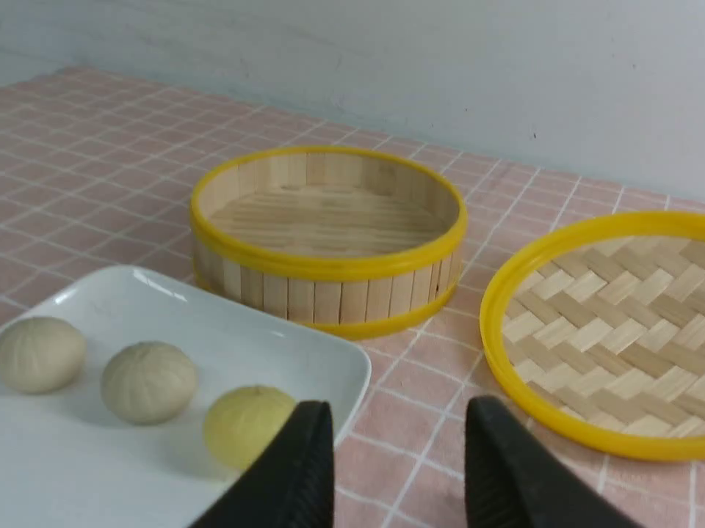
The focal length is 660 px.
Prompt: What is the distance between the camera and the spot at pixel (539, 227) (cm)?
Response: 66.2 centimeters

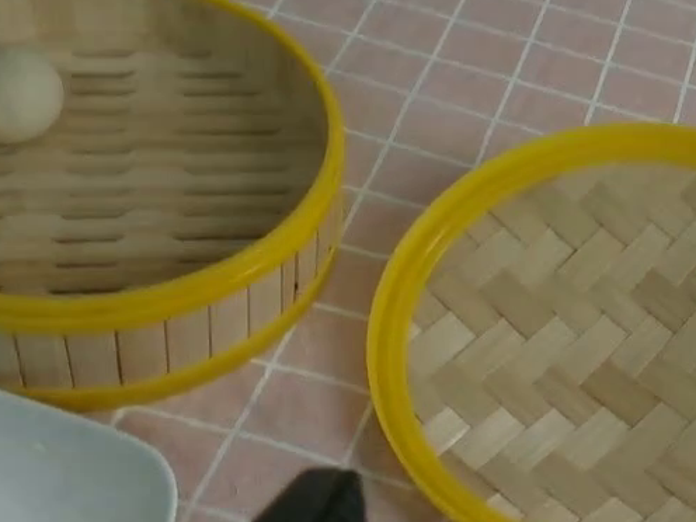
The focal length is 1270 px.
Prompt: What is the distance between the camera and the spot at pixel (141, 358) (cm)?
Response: 55.1 centimeters

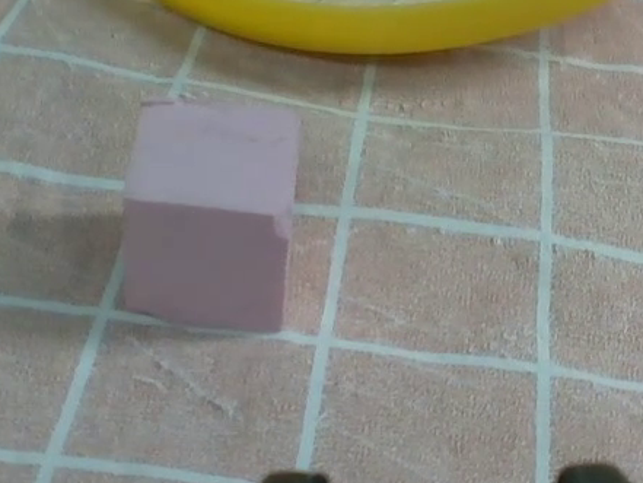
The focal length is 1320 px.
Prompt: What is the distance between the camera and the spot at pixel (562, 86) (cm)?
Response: 36.2 centimeters

